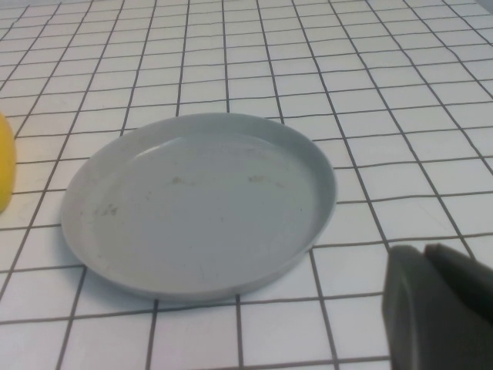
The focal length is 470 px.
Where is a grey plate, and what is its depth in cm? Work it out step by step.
Pixel: (199, 203)
Edges: (61, 207), (333, 207)
Span in pixels = 333 - 61 = 272 px
Real span ≈ 18.5 cm
Distance = focal length * real span / span in pixels = 470 * 18.5 / 272 = 32.0 cm
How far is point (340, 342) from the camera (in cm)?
24.7
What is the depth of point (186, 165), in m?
0.37
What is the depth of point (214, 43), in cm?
55.9
